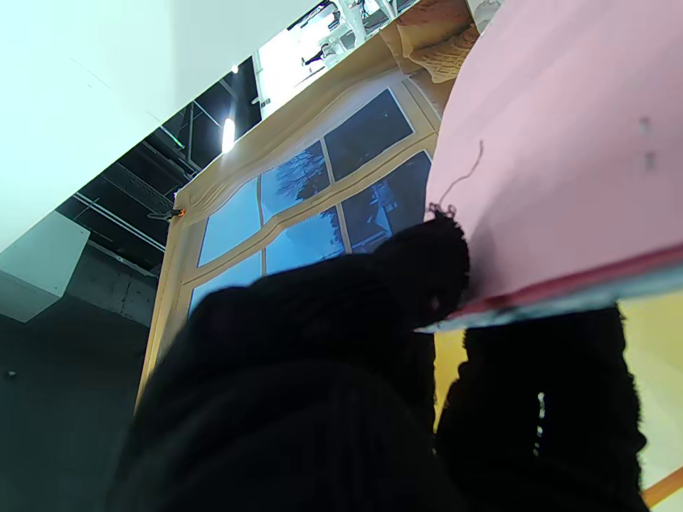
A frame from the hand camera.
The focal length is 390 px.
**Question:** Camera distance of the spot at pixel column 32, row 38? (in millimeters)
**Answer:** It's roughly 1028 millimeters from the lens.

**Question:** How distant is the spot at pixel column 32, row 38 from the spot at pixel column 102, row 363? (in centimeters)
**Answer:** They're about 242.2 centimeters apart.

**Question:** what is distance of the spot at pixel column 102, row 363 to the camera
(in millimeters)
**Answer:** Estimated at 2855 millimeters.

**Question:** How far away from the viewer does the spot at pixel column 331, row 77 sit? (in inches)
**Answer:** Looks like 45.4 inches.

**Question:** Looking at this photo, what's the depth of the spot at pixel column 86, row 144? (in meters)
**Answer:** Around 1.302 meters.

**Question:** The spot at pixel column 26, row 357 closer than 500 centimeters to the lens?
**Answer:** Yes.

